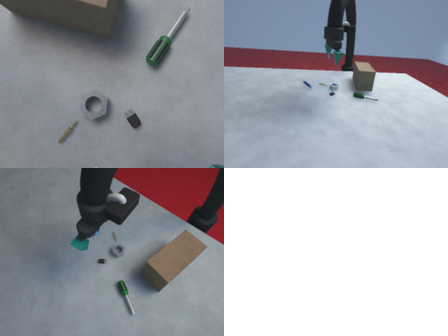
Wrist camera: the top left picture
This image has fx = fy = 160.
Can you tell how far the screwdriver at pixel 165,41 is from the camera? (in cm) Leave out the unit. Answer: 22.7
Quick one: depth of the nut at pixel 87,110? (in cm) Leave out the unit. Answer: 23.1
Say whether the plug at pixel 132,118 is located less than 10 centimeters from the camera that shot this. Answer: No
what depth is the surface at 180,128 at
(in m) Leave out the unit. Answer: 0.241
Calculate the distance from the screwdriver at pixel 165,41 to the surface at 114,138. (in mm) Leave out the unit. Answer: 164
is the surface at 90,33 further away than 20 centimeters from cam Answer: Yes
